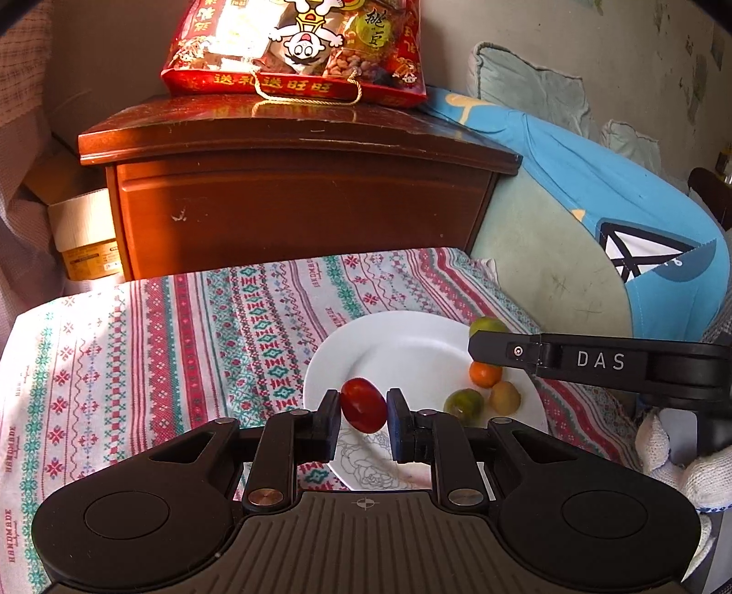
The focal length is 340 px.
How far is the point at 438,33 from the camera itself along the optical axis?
543mm

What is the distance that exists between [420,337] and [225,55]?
44.1cm

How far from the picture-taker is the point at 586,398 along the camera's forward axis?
28.2 cm

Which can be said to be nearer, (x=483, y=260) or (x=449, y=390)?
(x=449, y=390)

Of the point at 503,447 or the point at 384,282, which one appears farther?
the point at 384,282

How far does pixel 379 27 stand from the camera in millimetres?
359

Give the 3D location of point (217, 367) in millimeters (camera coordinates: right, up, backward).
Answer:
(-116, -41, -247)

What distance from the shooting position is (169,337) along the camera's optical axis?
0.26 m

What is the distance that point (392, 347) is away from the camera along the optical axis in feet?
0.98

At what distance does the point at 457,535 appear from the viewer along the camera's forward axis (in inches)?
1.93

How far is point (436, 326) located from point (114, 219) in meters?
0.34

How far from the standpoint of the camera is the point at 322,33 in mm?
344

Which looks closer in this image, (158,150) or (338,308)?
(158,150)

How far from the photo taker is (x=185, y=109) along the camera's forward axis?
26.2 cm

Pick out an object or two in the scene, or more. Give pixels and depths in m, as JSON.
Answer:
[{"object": "white plate", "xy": [394, 347], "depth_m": 0.300}, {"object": "dark wooden cabinet", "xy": [293, 192], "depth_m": 0.313}, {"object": "greenish tangerine", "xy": [465, 403], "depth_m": 0.235}, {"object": "red snack bag", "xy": [298, 46], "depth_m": 0.348}, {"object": "patterned red-and-green tablecloth", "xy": [183, 343], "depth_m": 0.256}, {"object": "small red tomato", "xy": [363, 405], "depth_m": 0.137}]

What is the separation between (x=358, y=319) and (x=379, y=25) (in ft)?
1.39

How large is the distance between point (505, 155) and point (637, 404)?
32.7 cm

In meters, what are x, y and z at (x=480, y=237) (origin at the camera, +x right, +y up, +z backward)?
(0.162, 0.113, -0.465)
